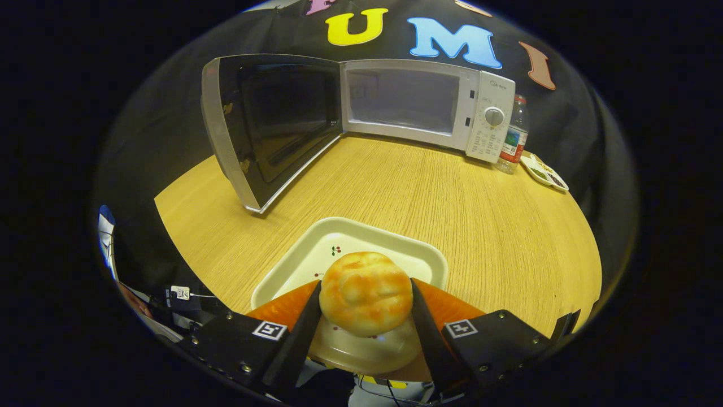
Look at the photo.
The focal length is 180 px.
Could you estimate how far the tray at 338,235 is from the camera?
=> It's about 21.3 centimeters away.
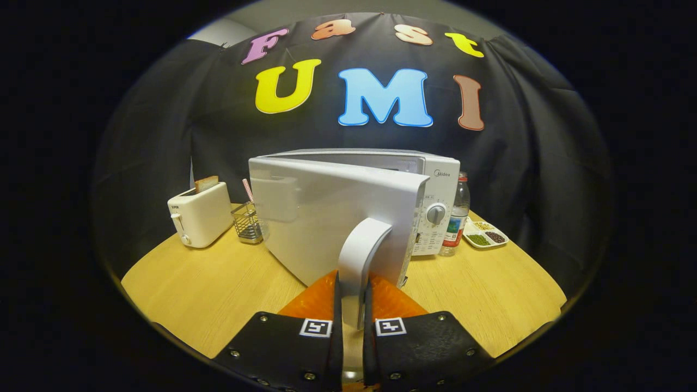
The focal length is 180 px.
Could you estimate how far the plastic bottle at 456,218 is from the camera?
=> It's about 32.9 centimeters away.
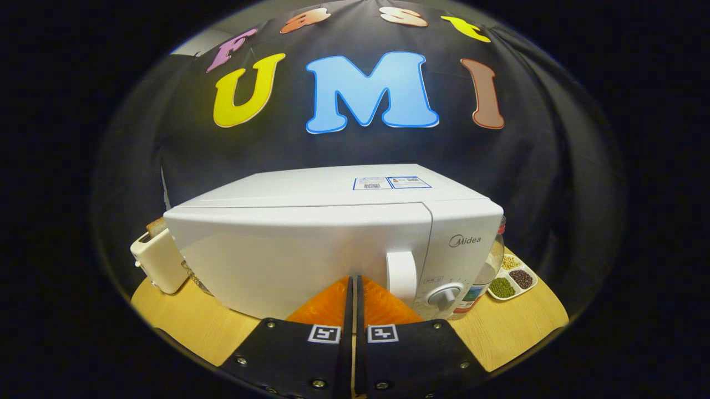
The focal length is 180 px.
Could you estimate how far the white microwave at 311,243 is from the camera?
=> It's about 12.5 centimeters away.
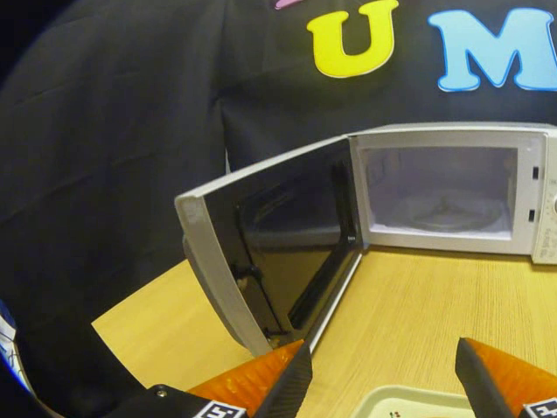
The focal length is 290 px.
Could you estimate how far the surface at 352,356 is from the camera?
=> It's about 28.5 centimeters away.
